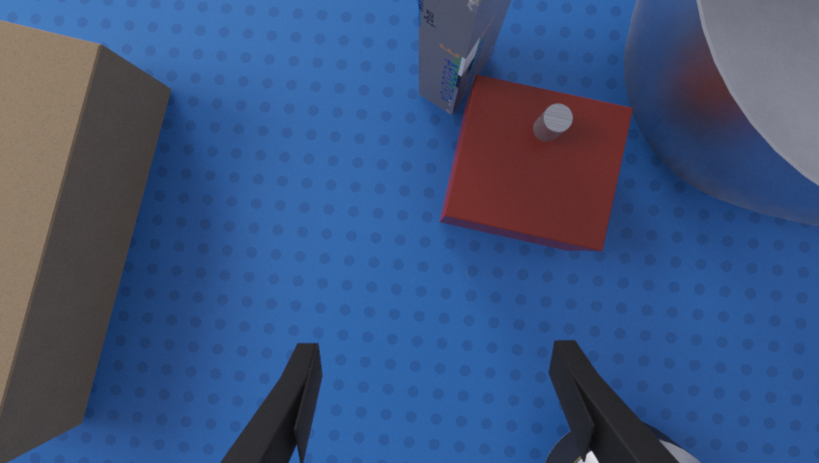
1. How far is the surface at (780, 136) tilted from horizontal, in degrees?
0
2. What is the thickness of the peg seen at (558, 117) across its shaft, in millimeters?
12
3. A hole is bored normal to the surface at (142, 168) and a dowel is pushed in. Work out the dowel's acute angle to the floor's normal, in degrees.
90
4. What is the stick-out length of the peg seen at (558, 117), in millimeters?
17
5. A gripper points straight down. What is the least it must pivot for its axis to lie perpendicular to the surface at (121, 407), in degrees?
0
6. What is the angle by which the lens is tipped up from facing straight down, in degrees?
2
